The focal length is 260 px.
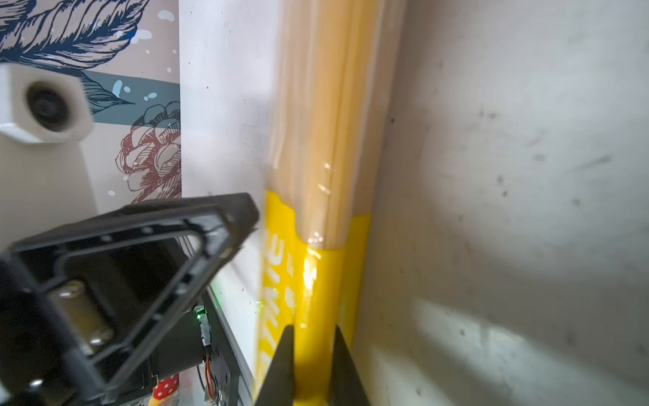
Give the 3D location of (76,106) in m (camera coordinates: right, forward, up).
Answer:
(-0.132, 0.127, 0.048)

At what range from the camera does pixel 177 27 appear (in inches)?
18.87

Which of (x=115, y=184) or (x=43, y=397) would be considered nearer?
(x=43, y=397)

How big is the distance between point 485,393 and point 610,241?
5.4 cm

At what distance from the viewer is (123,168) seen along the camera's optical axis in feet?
1.610

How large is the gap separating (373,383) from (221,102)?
0.850ft

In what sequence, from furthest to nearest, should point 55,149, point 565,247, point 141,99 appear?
1. point 141,99
2. point 55,149
3. point 565,247

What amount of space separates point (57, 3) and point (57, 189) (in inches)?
19.27

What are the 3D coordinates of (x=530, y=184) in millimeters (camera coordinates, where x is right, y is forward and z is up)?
(51, 67, 5)

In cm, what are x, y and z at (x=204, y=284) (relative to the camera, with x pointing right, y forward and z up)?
(-5.4, 11.3, -3.4)

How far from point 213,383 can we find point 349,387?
1.067 ft

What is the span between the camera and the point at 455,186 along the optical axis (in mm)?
81

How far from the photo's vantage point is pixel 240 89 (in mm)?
218

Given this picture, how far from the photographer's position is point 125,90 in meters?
0.458

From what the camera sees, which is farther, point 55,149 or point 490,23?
point 55,149

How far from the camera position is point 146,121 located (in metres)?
0.492

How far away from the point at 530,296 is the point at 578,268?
13mm

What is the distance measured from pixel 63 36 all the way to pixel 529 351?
2.152 feet

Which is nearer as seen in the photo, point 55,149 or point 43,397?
point 43,397

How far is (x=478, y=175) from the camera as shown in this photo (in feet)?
0.247

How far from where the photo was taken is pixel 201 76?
33.0 centimetres

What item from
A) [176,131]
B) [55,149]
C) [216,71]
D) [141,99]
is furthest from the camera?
[176,131]

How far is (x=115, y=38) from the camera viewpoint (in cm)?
42.9
